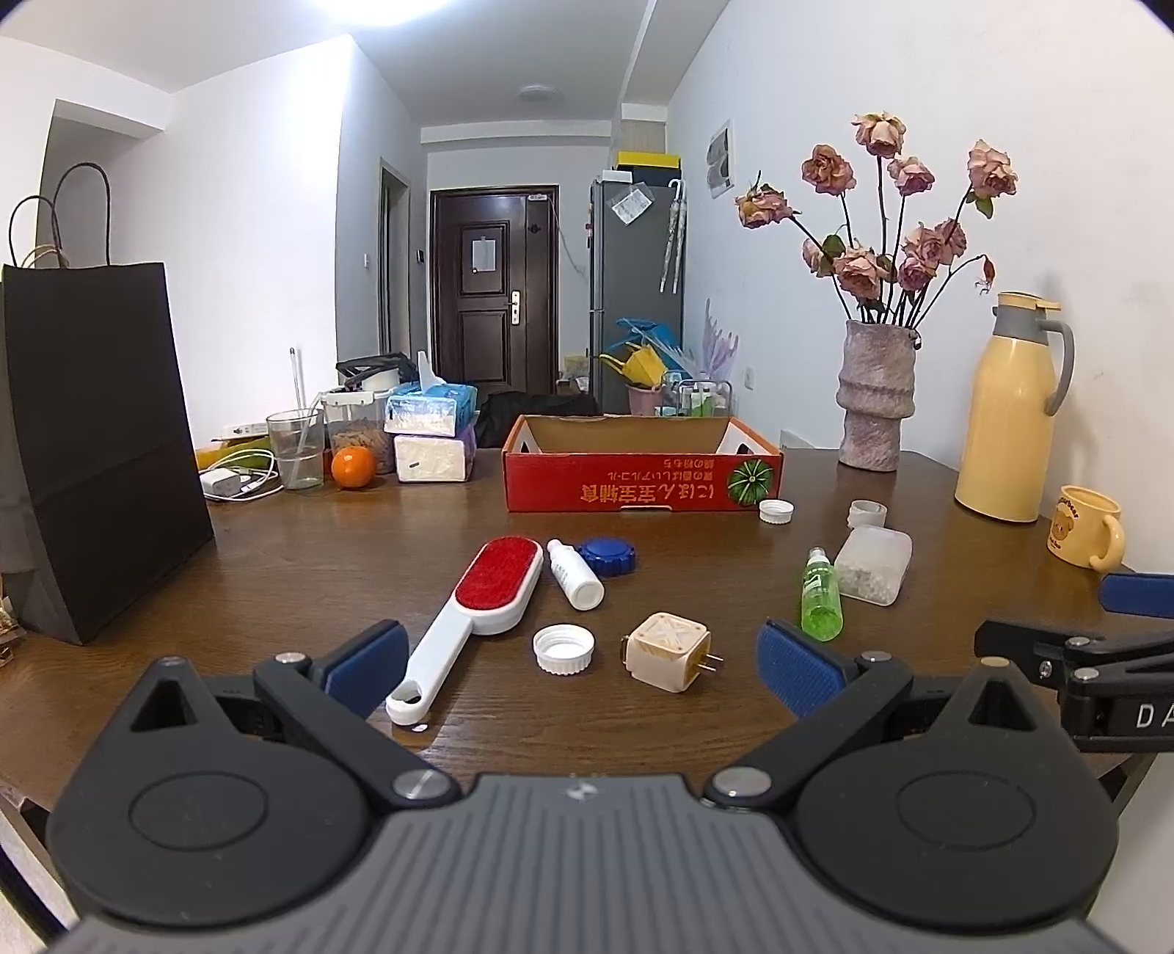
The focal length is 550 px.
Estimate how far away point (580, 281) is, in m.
4.763
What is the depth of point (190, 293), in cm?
248.8
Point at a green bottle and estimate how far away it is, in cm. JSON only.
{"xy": [820, 595], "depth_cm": 39.2}
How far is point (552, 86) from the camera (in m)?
3.277
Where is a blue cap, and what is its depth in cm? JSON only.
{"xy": [607, 555], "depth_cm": 49.4}
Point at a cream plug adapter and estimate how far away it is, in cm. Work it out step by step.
Pixel: (666, 650)
Edge pixels: (634, 678), (705, 625)
Size in pixels = sqrt((705 - 634)^2 + (678 - 625)^2) = 89 px
Physical size: about 5.8 cm
Distance = focal length * physical size / size in pixels = 550 * 5.8 / 89 = 35.8 cm
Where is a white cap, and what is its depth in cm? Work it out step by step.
Pixel: (563, 648)
Edge pixels: (533, 650), (594, 650)
Size in pixels = 594 - 533 = 61 px
Physical size: about 4.1 cm
Distance = focal length * physical size / size in pixels = 550 * 4.1 / 61 = 37.0 cm
